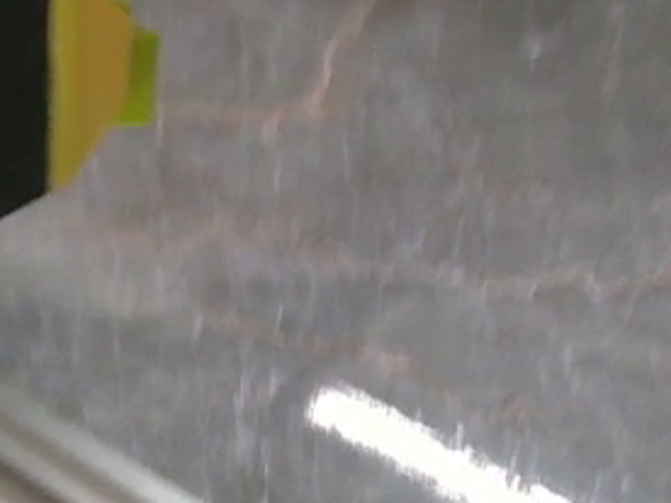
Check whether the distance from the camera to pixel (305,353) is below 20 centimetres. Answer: No.
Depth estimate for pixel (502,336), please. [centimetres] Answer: ~24.0 centimetres.
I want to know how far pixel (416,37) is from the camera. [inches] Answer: ~9.9 inches.
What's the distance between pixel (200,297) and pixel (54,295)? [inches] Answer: ~2.5 inches.
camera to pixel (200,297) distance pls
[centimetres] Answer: ~29.1 centimetres.
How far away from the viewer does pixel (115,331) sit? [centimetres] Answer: ~31.0 centimetres.
